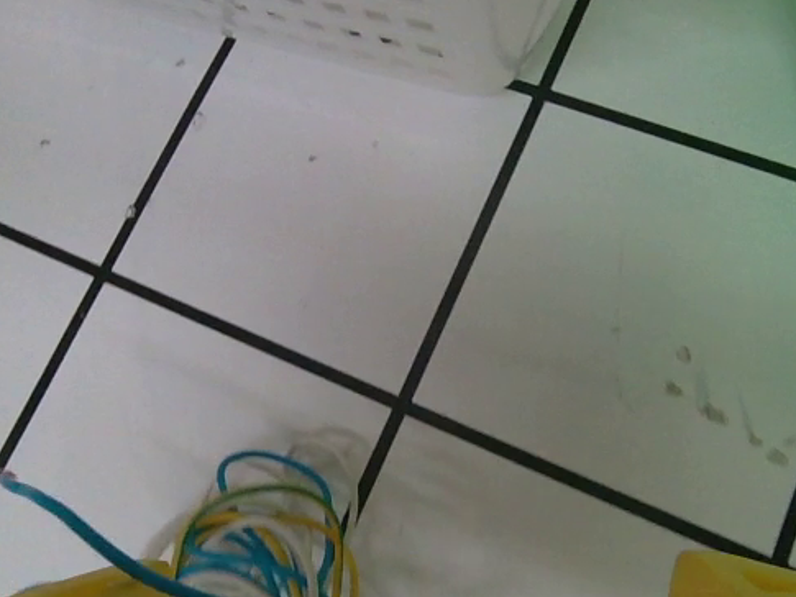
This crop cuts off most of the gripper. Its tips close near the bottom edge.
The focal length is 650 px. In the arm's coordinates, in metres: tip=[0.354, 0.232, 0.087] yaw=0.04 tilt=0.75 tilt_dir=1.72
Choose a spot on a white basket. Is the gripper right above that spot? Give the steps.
White basket: pixel (455, 20)
Going straight down, the gripper lands at: (449, 566)
Error right in the picture ≈ 0.010 m
Error up in the picture ≈ 0.113 m
Picture right, in the arm's axes = (cos(yaw), sin(yaw)) = (cos(0.04), sin(0.04)) = (0.999, 0.040)
Picture up, in the arm's axes = (-sin(yaw), cos(yaw)) = (-0.040, 0.999)
Move = error right × picture right + error up × picture up = 0.010 × (0.999, 0.040) + 0.113 × (-0.040, 0.999) = (0.005, 0.113) m
Target = tip + move = (0.354, 0.232) + (0.005, 0.113) = (0.359, 0.345) m
Length of the move = √(0.005² + 0.113²) = 0.113 m
Lined up (within 0.02 m)? 0.113 ≥ 0.02, so no
